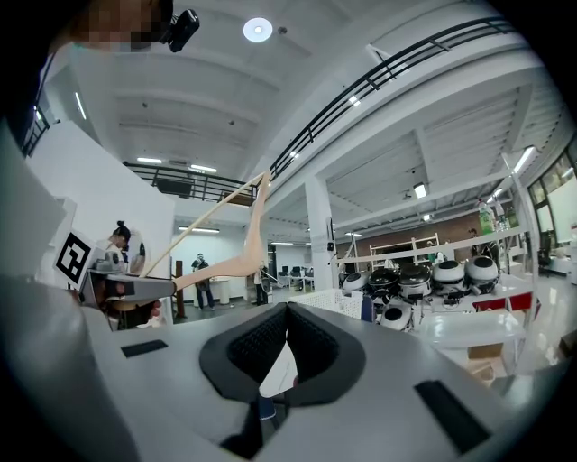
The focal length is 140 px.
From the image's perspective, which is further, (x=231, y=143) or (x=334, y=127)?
(x=231, y=143)

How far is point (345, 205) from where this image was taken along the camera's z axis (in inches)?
127.36

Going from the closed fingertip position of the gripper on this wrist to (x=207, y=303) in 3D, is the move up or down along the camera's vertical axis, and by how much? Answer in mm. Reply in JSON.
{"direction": "down", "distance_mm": 1970}

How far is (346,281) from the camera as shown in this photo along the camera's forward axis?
149.0 cm

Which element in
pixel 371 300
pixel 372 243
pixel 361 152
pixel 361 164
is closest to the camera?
pixel 371 300

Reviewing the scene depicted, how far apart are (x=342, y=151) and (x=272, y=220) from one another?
301.2cm

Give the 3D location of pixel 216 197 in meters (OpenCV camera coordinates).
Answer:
(-2.172, -1.102, 3.769)

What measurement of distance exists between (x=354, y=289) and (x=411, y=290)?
60.0 centimetres

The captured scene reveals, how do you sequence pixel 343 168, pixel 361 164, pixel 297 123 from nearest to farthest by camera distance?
1. pixel 343 168
2. pixel 361 164
3. pixel 297 123

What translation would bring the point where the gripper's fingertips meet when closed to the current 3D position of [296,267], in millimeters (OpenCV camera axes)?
(324, 1397, 5604)

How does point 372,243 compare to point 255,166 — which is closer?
point 255,166

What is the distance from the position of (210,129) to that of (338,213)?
5132 millimetres

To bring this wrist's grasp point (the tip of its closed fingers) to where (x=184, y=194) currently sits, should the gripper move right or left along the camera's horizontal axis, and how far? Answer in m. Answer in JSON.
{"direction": "left", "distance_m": 2.725}

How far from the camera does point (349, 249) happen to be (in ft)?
6.162

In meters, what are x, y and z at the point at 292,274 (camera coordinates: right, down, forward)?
(0.160, 1.728, 5.579)

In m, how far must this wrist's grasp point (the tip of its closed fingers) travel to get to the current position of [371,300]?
1.164

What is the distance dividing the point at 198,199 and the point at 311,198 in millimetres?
3086

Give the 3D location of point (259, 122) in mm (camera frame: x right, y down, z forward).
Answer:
(-986, -3720, 3759)

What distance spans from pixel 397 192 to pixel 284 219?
324.6 centimetres

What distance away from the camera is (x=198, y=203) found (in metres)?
3.033

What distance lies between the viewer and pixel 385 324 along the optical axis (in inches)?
40.82

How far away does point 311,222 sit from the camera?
5.976 feet

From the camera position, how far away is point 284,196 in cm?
242.0

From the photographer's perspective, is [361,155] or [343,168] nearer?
[361,155]

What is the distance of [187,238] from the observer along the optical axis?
370.7 cm

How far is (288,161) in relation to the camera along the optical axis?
9.033 feet

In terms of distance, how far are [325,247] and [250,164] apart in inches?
172.00
